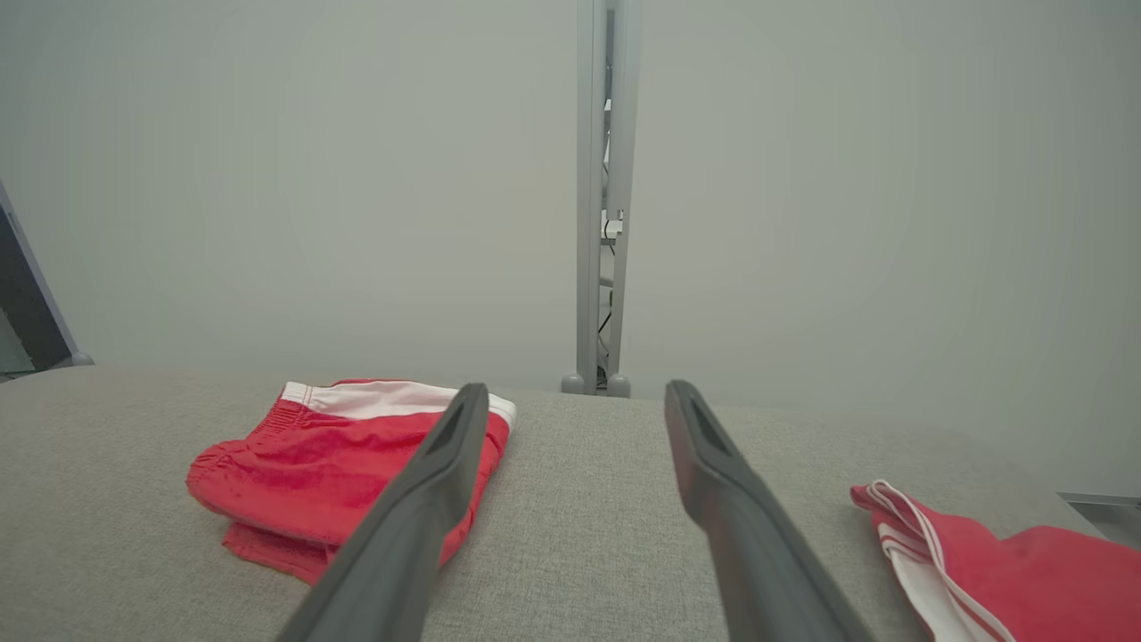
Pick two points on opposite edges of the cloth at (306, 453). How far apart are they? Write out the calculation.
True span ≈ 13.5 cm
Edges: (232, 551), (362, 380)
Span in the image = √((362 − 232)² + (551 − 380)²) = 215 px
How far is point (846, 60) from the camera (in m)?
0.51
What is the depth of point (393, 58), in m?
0.56
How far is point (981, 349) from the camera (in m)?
0.62
